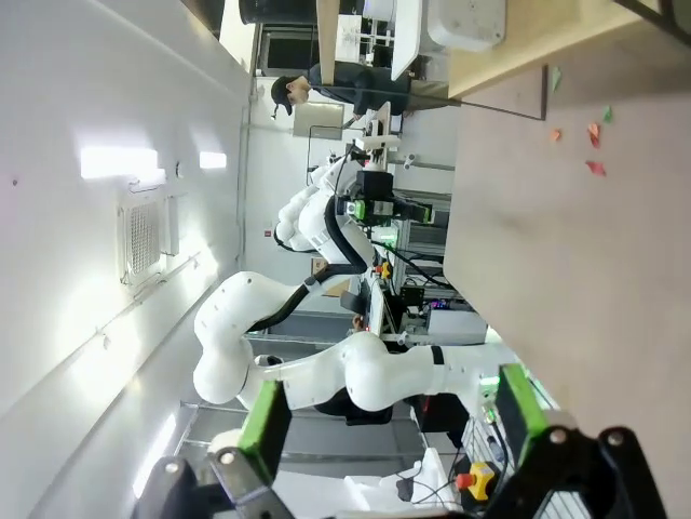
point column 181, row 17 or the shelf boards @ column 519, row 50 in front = The shelf boards @ column 519, row 50.
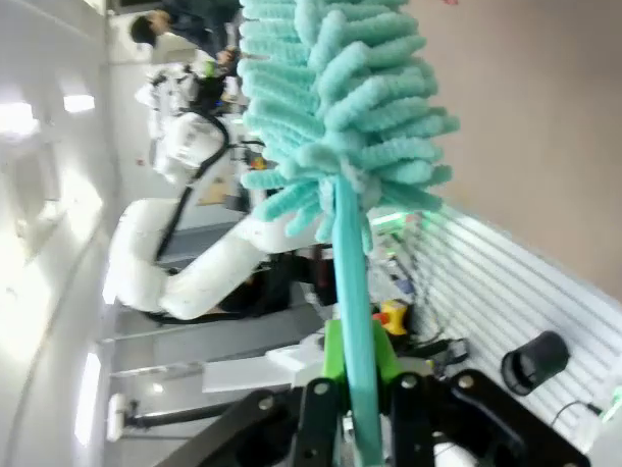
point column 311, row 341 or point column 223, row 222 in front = Point column 311, row 341.
